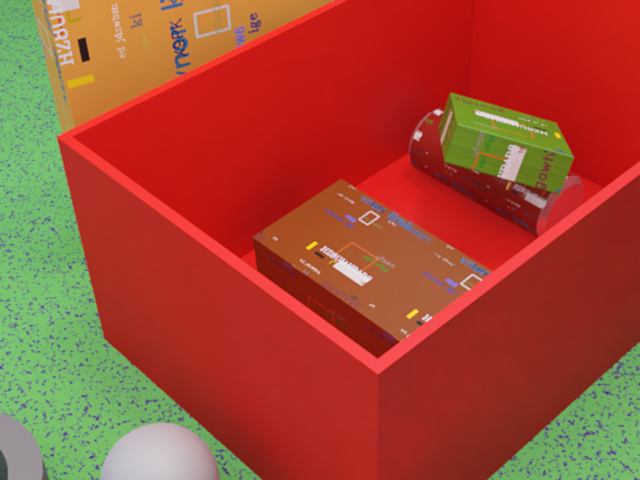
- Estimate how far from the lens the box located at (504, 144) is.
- About 70.1 centimeters.
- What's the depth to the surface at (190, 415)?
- About 66.8 centimeters.
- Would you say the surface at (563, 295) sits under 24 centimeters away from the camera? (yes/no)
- No.
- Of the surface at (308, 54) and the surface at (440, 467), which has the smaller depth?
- The surface at (440, 467).
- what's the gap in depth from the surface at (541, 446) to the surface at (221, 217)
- About 9.7 centimeters.
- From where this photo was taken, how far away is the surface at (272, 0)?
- About 70.8 centimeters.
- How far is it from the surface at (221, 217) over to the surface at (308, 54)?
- About 12.9 centimeters.
